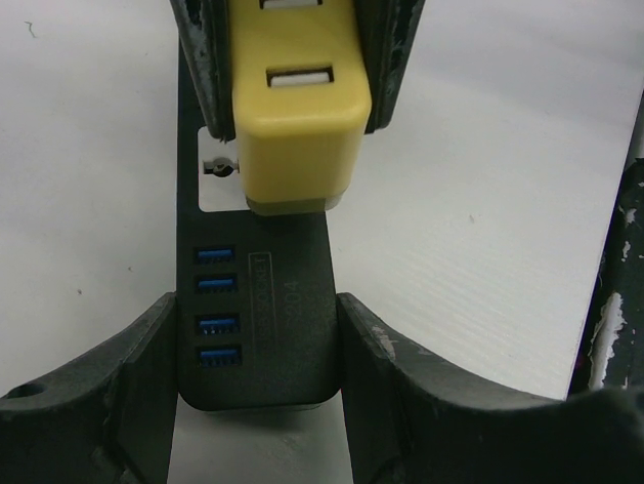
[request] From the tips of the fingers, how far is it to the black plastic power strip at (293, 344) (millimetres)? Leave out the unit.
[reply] 26
